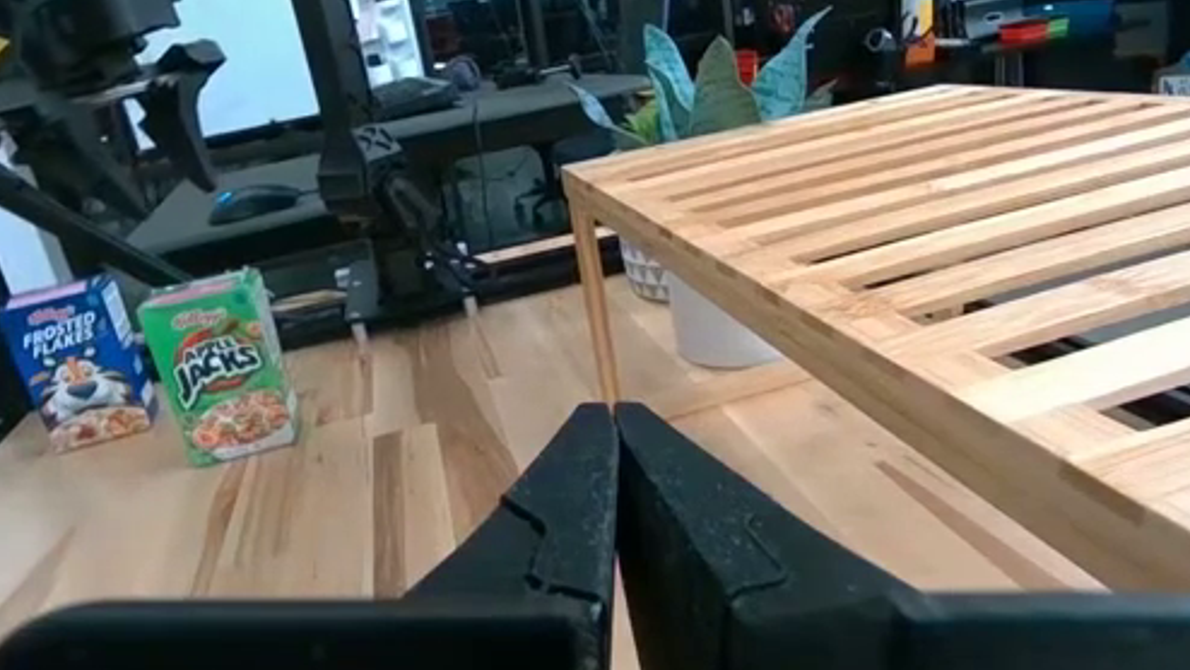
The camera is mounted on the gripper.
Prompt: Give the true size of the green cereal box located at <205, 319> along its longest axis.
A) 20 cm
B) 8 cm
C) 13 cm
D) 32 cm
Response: C)

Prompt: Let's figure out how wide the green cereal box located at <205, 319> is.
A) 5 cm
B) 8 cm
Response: B)

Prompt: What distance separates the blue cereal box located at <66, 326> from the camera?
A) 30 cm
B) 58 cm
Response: B)

